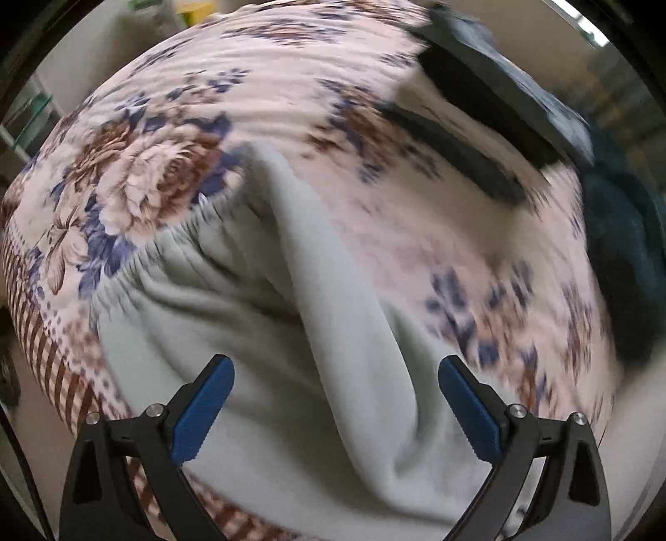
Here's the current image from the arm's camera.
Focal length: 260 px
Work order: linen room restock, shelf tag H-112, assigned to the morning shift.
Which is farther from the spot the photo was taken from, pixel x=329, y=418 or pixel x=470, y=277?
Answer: pixel x=470, y=277
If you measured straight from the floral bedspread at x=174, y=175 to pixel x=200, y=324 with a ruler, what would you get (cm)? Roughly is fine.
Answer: 19
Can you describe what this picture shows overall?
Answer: A pale grey-green piece of fabric with a gathered edge lies crumpled on a bed covered in a floral print. Darker folded cloth items sit toward the upper right, and a checked border runs along the left side of the bedding. Two black gripper fingers with blue pads reach in from the bottom.
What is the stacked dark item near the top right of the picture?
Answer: Folded dark cloth
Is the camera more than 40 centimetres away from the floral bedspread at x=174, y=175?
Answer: no
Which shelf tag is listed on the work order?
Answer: The shelf tag listed is H-112.
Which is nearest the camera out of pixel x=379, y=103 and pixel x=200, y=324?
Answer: pixel x=200, y=324
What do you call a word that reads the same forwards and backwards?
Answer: A word that reads the same in both directions is called a palindrome.
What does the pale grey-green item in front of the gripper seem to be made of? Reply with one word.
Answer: Fabric
